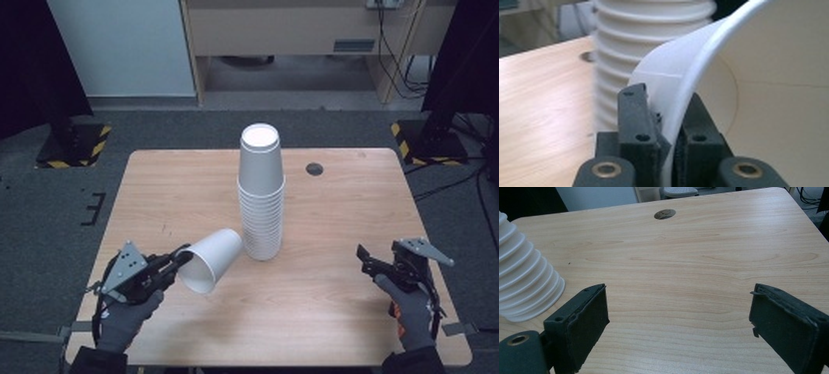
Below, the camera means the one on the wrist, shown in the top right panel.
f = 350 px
Query: Can you tell me which is farther away, point 527,54 or point 561,135? Tell me briefly.
Result: I'd go with point 527,54.
Query: Depth reading at point 811,41, in inches? Roughly is fine. Tell me briefly.
Result: Its depth is about 6 inches.
Query: Estimate depth: point 774,145. Answer in inches. Roughly is fine. Tell me briefly.
Result: Around 8 inches.
